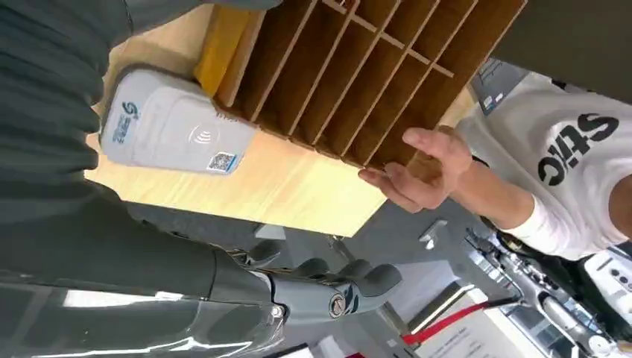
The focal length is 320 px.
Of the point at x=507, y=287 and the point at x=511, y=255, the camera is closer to the point at x=511, y=255.
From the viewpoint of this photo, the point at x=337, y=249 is 2.2 m away.
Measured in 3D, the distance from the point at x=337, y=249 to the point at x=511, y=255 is 1.0 m.
